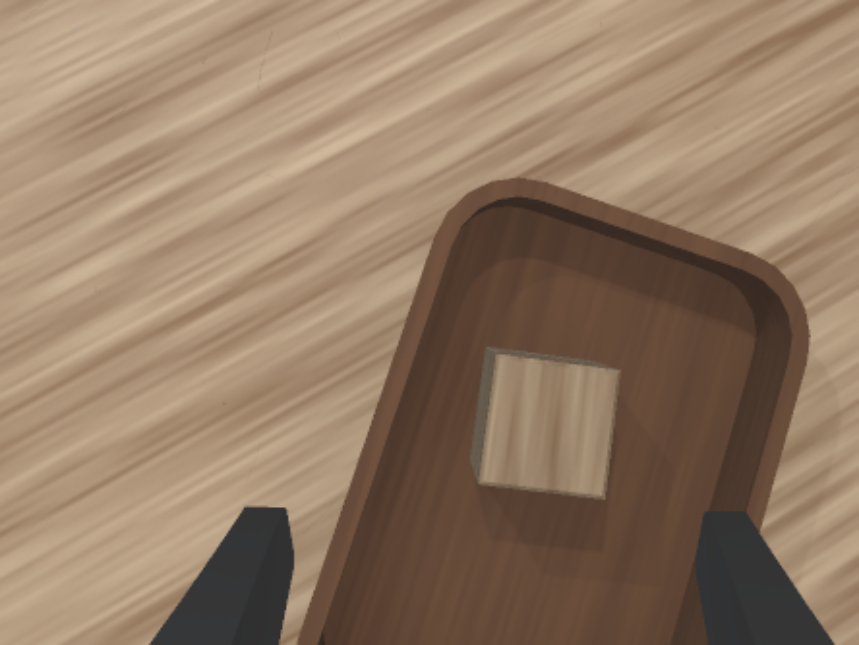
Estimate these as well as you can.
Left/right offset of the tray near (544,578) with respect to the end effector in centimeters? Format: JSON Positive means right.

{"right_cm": 1.3}

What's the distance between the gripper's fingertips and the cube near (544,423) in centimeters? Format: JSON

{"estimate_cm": 7.0}

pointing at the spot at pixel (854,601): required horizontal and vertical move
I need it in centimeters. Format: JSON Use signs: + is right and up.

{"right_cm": 10.5, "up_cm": -10.6}

